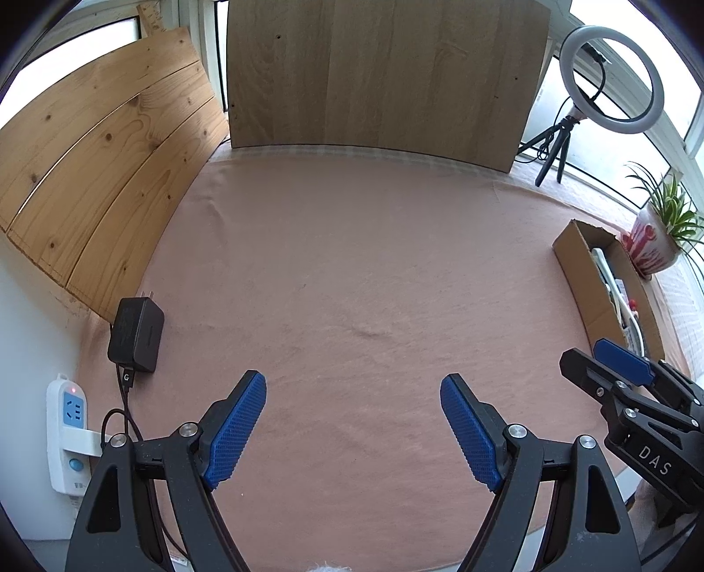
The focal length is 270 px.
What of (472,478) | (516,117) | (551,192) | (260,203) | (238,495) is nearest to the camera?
(238,495)

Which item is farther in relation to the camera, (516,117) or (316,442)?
(516,117)

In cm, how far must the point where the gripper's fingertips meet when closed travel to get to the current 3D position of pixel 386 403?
10.9

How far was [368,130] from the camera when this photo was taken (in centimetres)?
40.4

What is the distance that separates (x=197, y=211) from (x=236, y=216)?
0.065 meters

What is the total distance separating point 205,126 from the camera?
14.05 inches

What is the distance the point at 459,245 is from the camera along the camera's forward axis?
12.68 inches

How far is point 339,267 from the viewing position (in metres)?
0.286

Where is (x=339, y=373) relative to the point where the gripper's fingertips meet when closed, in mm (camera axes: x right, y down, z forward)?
(-12, 30, 99)

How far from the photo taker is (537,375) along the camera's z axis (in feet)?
0.793

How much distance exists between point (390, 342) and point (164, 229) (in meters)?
0.323

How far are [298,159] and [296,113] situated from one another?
8.9cm

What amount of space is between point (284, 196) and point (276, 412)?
26.8cm

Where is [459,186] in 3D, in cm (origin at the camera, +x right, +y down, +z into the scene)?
(17.3, -18.5, 39.2)

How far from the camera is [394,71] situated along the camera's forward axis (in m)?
0.318

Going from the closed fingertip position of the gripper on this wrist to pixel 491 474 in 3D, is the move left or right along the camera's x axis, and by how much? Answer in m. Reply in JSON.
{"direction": "right", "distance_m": 0.039}

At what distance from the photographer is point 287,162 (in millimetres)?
382

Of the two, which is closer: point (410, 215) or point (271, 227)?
point (271, 227)

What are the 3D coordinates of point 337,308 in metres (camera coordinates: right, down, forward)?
(-0.016, 0.008, 0.262)

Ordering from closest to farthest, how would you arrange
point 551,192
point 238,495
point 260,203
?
1. point 238,495
2. point 260,203
3. point 551,192

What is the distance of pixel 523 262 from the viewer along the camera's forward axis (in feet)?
1.060

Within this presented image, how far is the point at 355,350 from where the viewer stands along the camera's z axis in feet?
0.794

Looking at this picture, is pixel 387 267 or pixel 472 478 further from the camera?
pixel 387 267

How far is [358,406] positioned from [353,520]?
0.102 meters

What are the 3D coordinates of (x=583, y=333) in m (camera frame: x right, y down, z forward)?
(0.321, 0.047, 0.275)

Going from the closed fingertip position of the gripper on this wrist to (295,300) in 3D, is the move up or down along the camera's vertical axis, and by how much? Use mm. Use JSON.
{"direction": "up", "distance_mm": 34}

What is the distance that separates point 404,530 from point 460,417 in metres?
0.167
